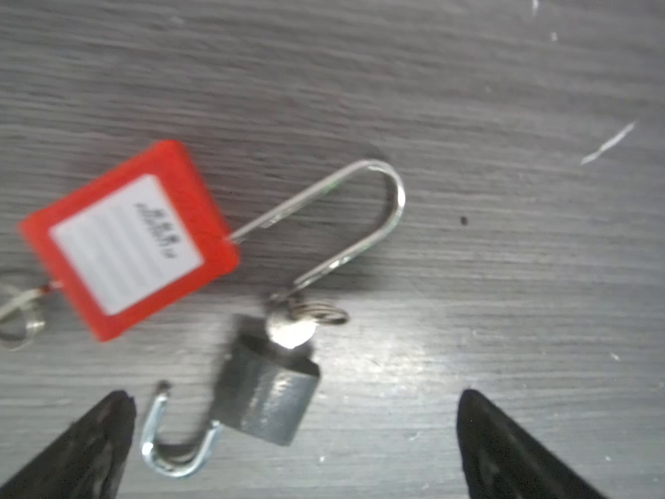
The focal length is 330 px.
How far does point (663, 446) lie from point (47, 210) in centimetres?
27.1

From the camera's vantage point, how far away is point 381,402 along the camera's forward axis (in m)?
0.144

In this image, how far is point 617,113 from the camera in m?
0.135

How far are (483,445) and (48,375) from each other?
0.452 ft

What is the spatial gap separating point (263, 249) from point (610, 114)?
0.448ft

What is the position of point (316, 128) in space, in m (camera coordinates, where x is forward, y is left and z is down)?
(0.110, 0.006, -0.039)

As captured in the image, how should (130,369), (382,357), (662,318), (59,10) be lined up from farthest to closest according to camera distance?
(662,318) → (382,357) → (130,369) → (59,10)

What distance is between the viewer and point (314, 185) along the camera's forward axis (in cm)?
11.0

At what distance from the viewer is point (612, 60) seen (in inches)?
5.10

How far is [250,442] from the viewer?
13.5cm

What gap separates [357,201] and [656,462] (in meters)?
0.194

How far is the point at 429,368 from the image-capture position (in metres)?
0.145

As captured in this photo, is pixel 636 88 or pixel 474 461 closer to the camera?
pixel 474 461

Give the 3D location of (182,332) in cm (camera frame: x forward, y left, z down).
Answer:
(11.7, 5.5, 2.8)

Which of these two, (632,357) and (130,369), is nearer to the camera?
(130,369)

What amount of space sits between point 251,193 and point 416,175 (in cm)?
5.9

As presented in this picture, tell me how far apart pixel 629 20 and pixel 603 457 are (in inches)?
6.91

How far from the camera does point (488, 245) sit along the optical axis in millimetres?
137

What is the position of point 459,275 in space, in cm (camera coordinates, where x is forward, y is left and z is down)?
(13.7, -4.8, 0.9)

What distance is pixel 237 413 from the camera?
0.118 metres

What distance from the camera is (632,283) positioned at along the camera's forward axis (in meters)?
0.158

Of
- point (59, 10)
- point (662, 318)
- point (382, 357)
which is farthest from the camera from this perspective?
point (662, 318)

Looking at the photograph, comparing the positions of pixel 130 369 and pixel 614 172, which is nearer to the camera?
pixel 130 369
